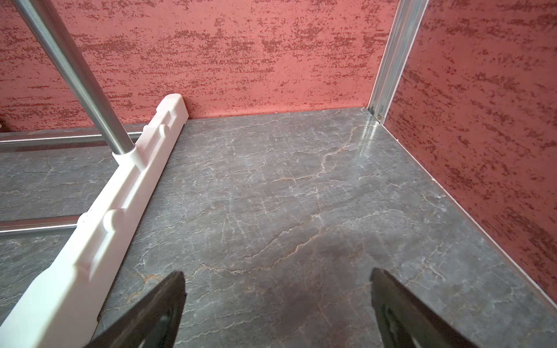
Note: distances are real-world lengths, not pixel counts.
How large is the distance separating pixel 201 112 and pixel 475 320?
18.95 inches

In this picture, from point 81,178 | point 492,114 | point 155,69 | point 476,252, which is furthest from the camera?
point 155,69

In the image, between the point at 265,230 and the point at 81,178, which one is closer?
the point at 265,230

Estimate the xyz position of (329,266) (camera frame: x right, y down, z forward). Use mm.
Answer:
(54, 89, 195)

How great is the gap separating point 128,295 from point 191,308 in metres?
0.061

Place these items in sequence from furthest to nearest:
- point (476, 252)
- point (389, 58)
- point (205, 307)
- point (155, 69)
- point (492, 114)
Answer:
1. point (389, 58)
2. point (155, 69)
3. point (492, 114)
4. point (476, 252)
5. point (205, 307)

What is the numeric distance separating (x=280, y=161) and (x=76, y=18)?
1.266 feet

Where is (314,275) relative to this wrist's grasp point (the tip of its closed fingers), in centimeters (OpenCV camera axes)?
(3.7, 4.4, 9.5)

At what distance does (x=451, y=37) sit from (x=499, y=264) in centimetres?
29.3

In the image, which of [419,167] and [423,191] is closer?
[423,191]

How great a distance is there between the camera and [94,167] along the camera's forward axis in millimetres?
307

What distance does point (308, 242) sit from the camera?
0.214 metres

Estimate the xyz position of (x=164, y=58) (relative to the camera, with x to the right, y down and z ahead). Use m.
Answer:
(-0.202, -0.191, 0.357)

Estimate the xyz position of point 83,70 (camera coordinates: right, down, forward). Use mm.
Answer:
(-177, -86, 180)

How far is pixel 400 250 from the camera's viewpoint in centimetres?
20.5

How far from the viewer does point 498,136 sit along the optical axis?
24.7cm

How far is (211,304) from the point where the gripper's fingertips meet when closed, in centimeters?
11.5

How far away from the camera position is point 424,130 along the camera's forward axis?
353mm

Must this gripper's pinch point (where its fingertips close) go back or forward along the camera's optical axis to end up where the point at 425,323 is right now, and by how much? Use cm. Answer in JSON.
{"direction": "back", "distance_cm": 3.0}

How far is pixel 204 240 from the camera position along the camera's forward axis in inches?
8.53

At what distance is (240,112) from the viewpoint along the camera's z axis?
17.24 inches

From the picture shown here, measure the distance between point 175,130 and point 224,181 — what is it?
0.152 metres

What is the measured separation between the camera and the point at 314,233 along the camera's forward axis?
0.725ft

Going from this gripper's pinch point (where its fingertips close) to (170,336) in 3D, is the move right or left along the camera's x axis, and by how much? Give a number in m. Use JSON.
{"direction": "left", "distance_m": 0.046}

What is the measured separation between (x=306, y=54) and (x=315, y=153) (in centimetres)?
19.7

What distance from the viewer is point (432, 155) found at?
34.5 centimetres

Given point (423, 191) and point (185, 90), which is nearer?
point (423, 191)
